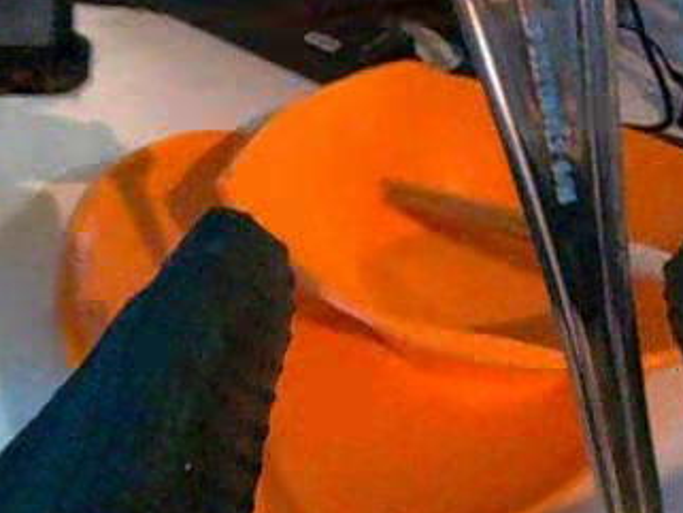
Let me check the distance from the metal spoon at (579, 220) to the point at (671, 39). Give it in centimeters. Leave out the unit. 55.4
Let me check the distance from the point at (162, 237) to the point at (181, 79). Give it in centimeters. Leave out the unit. 16.5
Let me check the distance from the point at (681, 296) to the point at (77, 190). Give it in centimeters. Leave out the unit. 32.7
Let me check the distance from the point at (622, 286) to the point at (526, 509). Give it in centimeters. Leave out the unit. 17.8
